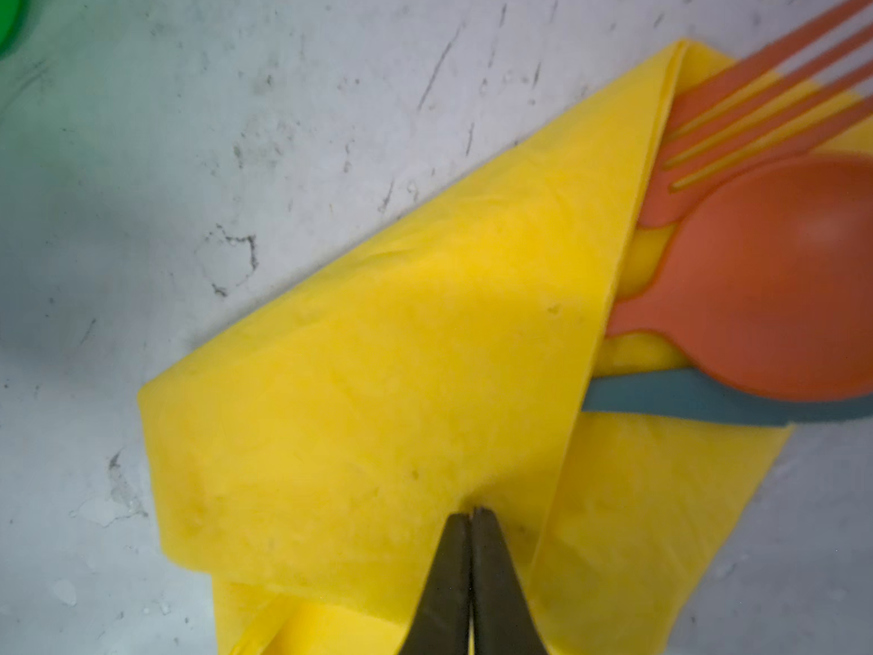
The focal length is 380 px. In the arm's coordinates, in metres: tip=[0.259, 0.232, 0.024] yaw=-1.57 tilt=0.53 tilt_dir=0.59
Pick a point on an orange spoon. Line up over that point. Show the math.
Orange spoon: pixel (816, 288)
Going straight down, the gripper lands at: (472, 513)
Gap right in the image: about 0.069 m
Gap up in the image: about 0.055 m
Image right, in the arm's axes = (cos(yaw), sin(yaw)) = (cos(-1.57), sin(-1.57)) = (0.001, -1.000)
Image up, in the arm's axes = (-sin(yaw), cos(yaw)) = (1.000, 0.001)
Move = gap right * image right + gap up * image up = 0.069 * (0.001, -1.000) + 0.055 * (1.000, 0.001) = (0.055, -0.069) m
Target = tip + move = (0.259, 0.232) + (0.055, -0.069) = (0.314, 0.163) m
Length of the move = sqrt(0.055^2 + (-0.069)^2) = 0.088 m
Lined up already (within 0.02 m)? 0.088 >= 0.02, so no
